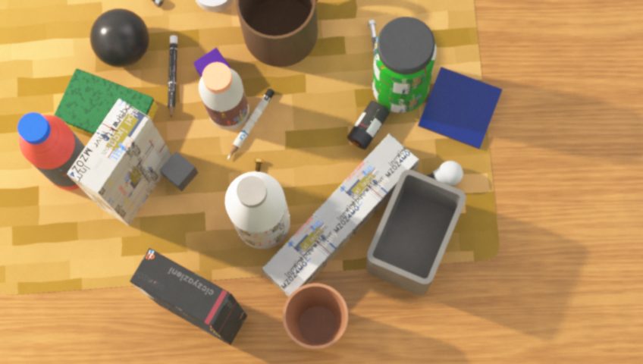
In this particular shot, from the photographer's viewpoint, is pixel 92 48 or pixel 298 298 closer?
pixel 298 298

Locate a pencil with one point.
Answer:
(172, 74)

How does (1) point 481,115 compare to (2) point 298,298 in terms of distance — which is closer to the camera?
(2) point 298,298

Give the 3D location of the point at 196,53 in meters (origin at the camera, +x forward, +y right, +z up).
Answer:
(1.367, -0.145, 0.148)

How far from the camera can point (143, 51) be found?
52.34 inches

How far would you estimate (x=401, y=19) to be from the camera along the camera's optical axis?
3.984 ft

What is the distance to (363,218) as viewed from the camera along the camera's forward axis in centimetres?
127.9

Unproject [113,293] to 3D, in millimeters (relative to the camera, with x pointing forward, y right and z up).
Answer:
(1305, -230, -123)

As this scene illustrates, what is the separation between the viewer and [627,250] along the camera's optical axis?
4.272 feet

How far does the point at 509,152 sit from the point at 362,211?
0.610 feet

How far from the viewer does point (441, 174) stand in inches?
51.25

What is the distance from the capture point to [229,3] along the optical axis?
1373mm

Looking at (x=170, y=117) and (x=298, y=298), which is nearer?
(x=298, y=298)

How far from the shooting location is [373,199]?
1.283 meters

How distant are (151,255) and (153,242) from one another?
0.186 m

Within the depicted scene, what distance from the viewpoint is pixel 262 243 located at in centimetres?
127.7

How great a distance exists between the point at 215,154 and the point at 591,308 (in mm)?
449

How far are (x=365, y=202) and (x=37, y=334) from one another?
1.272 feet

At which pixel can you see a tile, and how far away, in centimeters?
(459, 108), 133.8 centimeters
